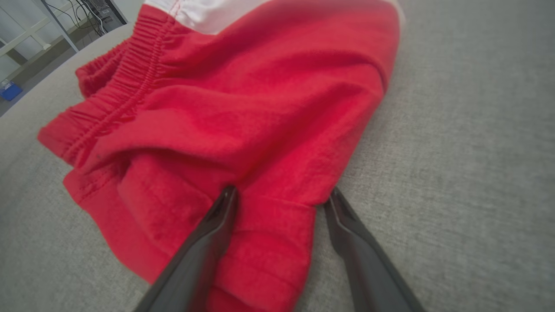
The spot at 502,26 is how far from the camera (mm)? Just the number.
121
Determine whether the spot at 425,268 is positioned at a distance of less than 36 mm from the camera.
Nope
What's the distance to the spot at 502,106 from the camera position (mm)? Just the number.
92
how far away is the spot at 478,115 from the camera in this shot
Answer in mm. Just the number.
94
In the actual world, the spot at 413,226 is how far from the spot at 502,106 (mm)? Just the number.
72
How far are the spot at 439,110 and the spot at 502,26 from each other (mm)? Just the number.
86
